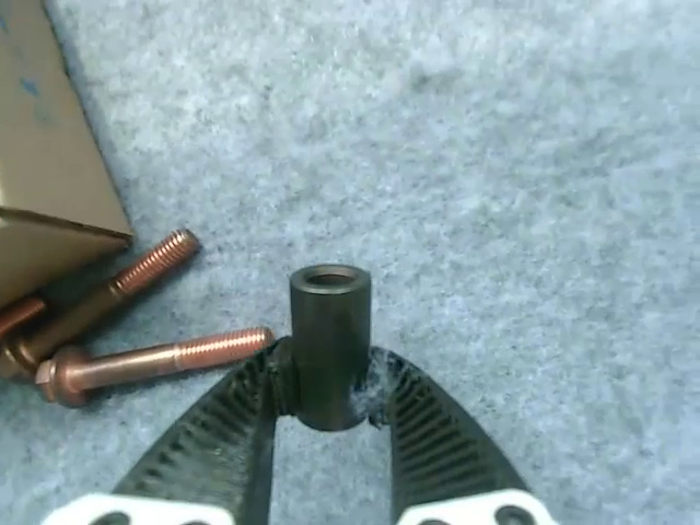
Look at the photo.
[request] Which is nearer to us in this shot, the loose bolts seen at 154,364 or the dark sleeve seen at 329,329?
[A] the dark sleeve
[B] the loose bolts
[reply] A
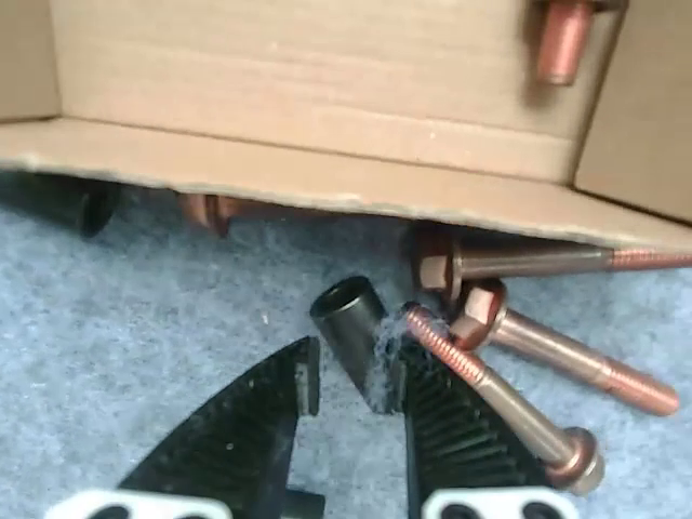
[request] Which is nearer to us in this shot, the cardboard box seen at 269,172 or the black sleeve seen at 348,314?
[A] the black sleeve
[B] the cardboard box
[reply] B
